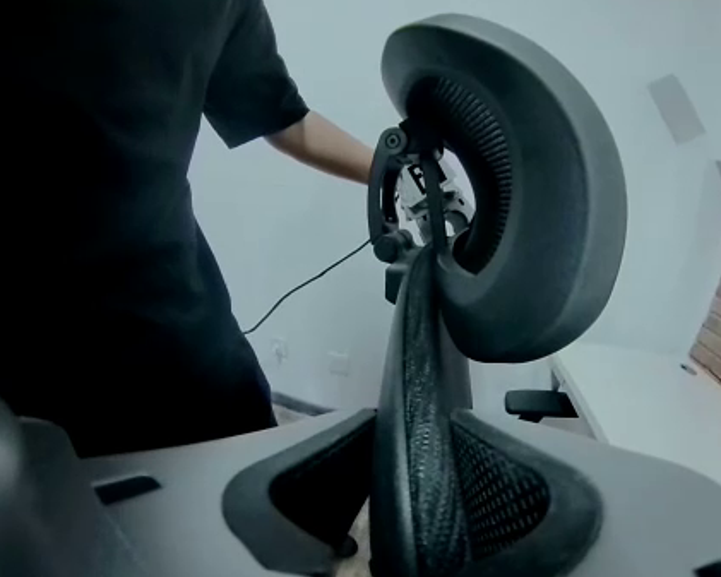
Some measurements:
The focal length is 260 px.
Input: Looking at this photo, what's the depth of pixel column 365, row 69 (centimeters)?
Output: about 72.9 centimeters
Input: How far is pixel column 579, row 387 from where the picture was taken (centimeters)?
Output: about 40.9 centimeters
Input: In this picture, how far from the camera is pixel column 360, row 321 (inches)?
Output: about 38.4 inches
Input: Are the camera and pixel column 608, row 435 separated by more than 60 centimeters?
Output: no
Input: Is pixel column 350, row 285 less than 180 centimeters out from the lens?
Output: yes
